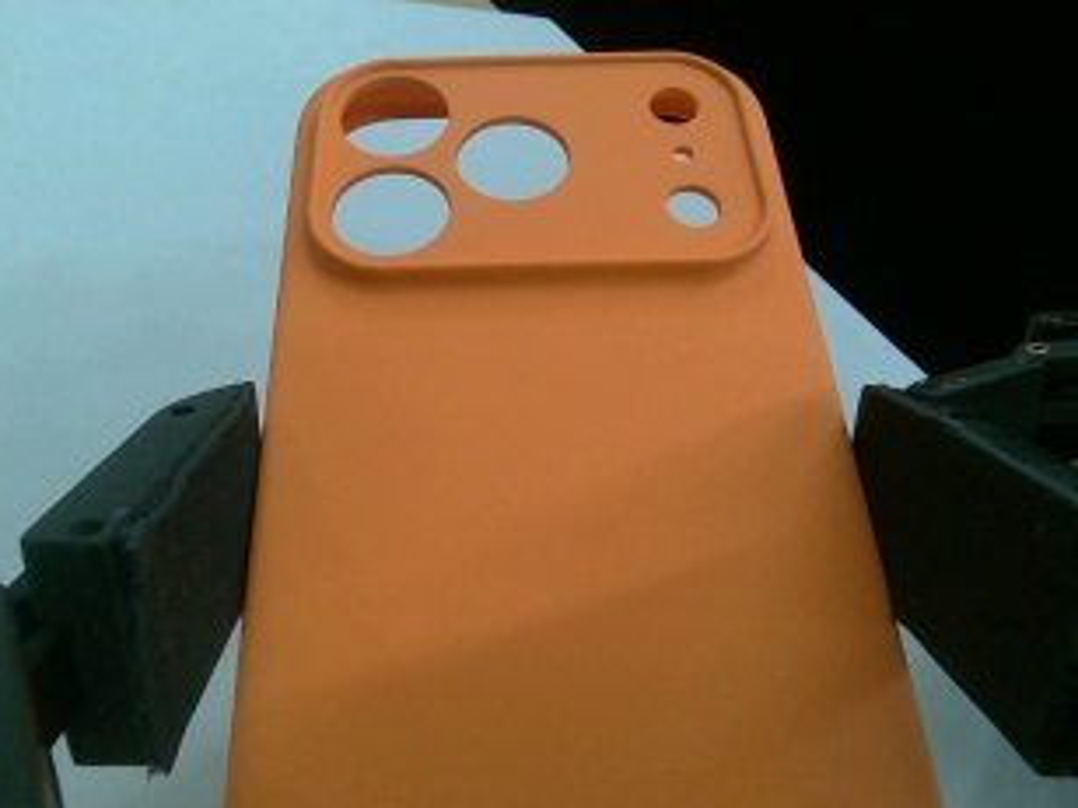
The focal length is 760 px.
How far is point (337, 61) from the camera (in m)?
0.349
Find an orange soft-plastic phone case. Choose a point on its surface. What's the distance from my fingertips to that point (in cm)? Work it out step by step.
Where the fingertips would meet: at (543, 433), depth ≈ 11.2 cm
Orange soft-plastic phone case: at (572, 638), depth ≈ 7.5 cm
Ahead = object depth - fingertip depth = 7.5 - 11.2 = -3.7 cm
Right of the fingertips ≈ 0.0 cm
Down from the fingertips ≈ 2.0 cm
Total distance = √(ahead² + right² + down²) = √((-3.7)² + 0.0² + 2.0²) = 4.2 cm
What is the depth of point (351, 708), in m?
0.074
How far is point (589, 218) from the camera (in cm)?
9.5
